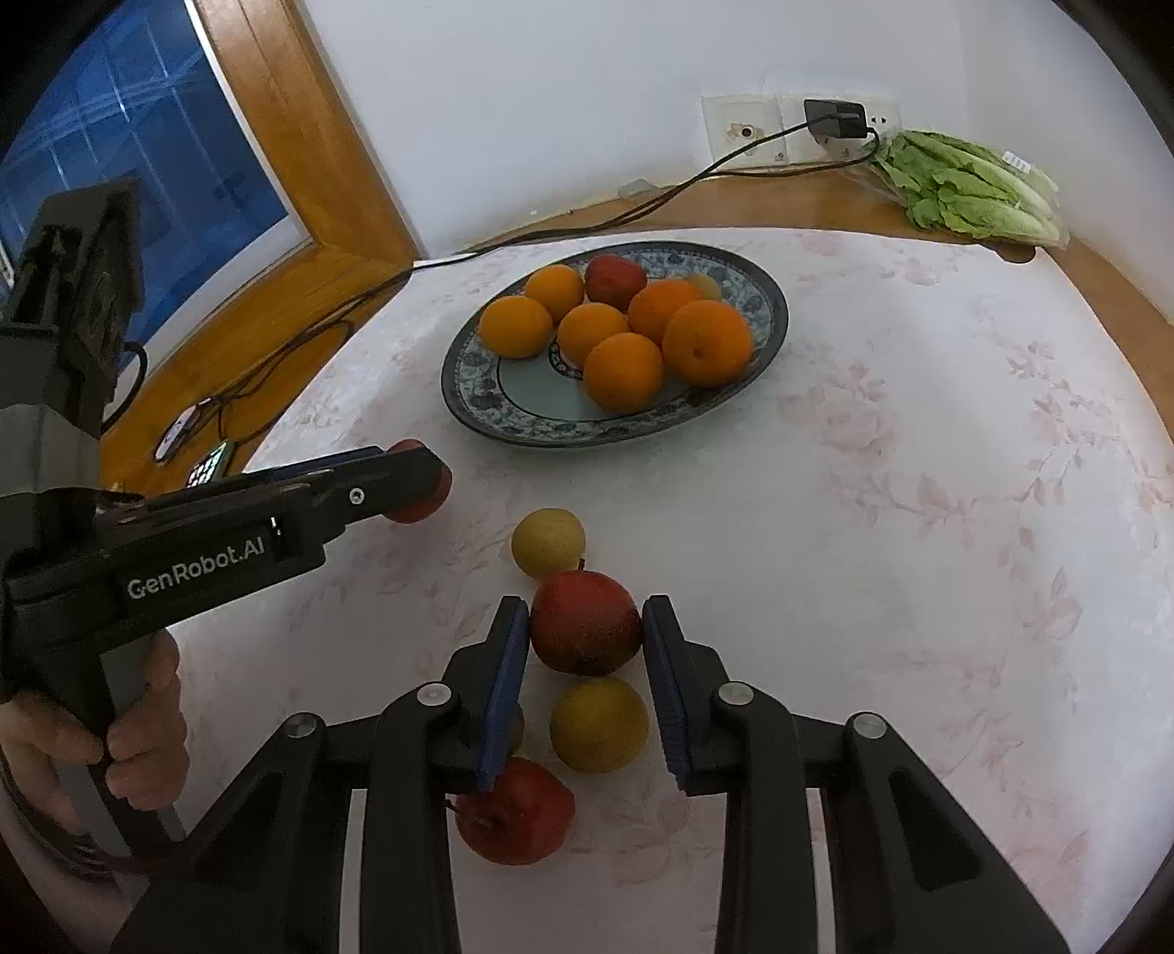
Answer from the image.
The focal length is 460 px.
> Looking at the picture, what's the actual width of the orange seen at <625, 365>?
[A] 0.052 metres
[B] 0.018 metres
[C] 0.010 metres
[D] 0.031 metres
D
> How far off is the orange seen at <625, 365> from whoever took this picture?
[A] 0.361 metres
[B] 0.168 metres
B
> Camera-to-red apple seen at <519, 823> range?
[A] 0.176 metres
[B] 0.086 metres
B
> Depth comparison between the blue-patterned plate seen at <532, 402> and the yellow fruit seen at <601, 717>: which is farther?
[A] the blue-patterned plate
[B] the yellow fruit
A
